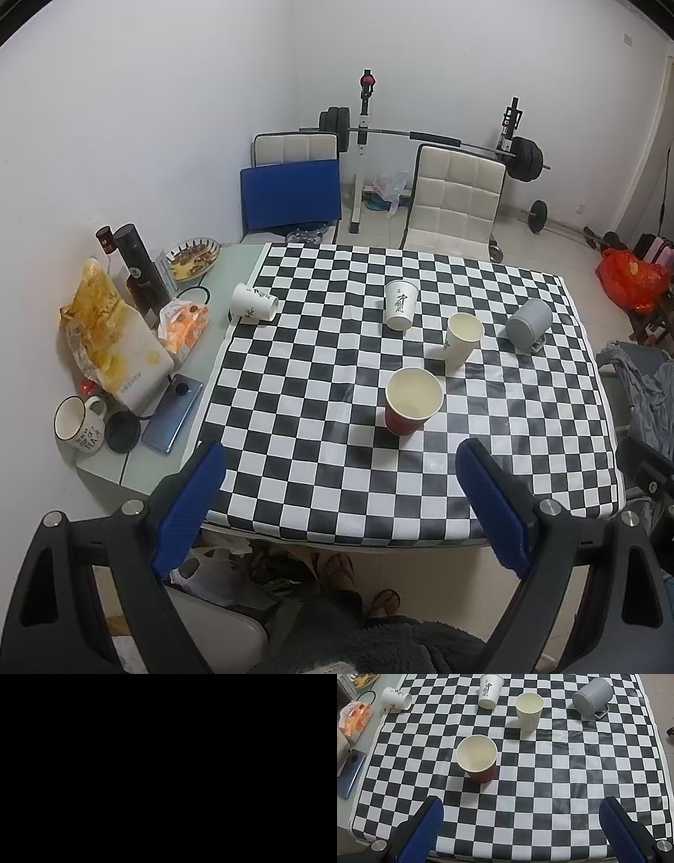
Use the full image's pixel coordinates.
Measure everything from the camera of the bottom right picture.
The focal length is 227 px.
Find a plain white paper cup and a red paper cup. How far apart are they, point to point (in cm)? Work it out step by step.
Plain white paper cup: pixel (529, 711), depth ≈ 54.8 cm
Red paper cup: pixel (478, 759), depth ≈ 46.5 cm
Offset in the image plane ≈ 15.6 cm
Depth offset = 54.8 - 46.5 = 8.3 cm
Total distance = sqrt(offset in the image plane^2 + depth offset^2) = sqrt(15.6^2 + 8.3^2) = 17.7 cm
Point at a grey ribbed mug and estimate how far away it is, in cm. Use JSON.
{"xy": [591, 697], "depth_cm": 59.6}
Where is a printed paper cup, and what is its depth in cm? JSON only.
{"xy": [490, 691], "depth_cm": 62.5}
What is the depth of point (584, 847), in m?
0.458
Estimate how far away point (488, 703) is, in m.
0.633
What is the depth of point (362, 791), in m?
0.518
